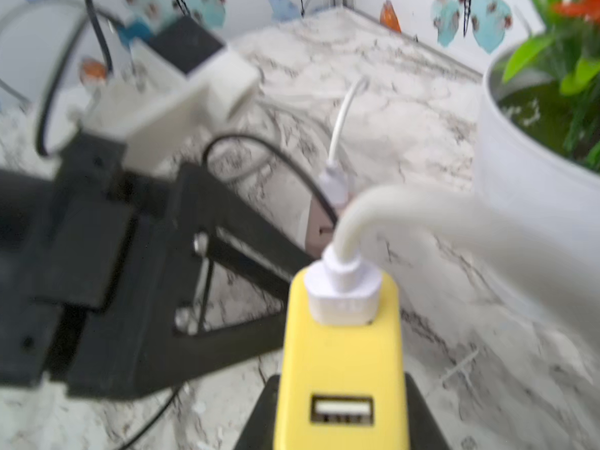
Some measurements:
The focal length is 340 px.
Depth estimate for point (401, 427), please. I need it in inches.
2.7 in

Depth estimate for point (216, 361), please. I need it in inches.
4.3 in

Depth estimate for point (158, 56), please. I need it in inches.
5.7 in

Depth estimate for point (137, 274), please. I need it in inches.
3.9 in

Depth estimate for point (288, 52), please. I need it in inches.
18.4 in

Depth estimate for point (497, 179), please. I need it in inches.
5.8 in

